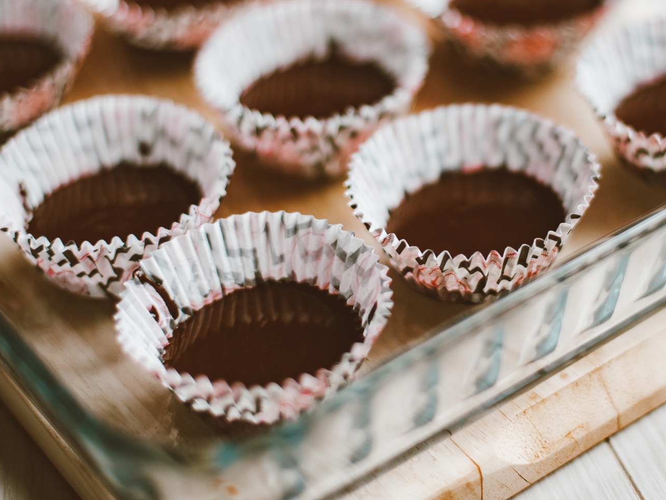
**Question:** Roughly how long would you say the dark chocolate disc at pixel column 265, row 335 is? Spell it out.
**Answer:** Five centimetres.

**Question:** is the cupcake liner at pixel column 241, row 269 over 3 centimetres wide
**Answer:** Yes.

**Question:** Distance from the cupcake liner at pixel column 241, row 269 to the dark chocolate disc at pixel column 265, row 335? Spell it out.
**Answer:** Two centimetres.

